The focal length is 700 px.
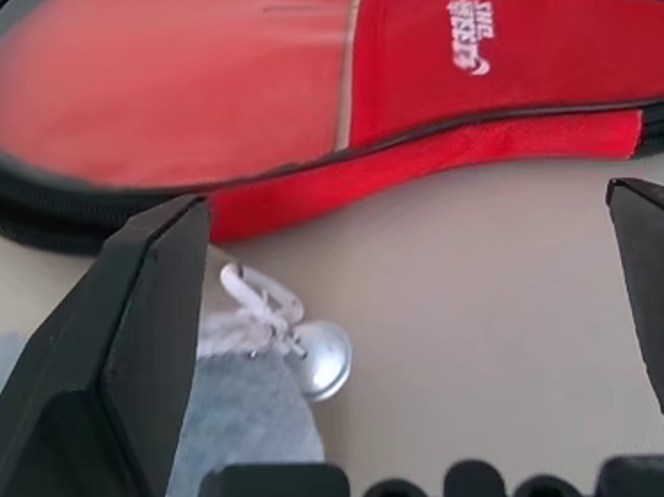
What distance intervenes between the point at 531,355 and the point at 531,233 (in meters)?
0.042

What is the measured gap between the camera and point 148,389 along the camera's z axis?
94 millimetres

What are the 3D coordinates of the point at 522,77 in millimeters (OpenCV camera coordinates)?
(63, -57, 227)

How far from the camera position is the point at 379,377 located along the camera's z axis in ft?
0.633

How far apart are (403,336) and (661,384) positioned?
0.103 metres

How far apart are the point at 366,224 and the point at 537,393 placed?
7.2 cm

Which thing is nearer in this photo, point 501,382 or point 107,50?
point 501,382

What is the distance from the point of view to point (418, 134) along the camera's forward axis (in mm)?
220

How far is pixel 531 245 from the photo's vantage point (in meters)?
0.214

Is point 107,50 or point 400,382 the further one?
point 107,50

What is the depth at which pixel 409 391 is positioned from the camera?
190 millimetres

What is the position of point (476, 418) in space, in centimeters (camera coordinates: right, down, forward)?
(3.8, 4.4, 18.5)

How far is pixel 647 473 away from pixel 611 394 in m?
0.131

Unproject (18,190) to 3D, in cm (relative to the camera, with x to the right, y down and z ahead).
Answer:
(-10.2, -1.9, 23.2)

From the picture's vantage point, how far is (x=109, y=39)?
0.926 feet

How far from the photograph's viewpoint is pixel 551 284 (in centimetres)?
20.5

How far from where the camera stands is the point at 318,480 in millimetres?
67

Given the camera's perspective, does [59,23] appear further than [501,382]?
Yes

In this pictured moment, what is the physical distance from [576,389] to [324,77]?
138 mm

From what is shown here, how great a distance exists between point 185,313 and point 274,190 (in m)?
0.113

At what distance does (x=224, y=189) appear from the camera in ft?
0.721
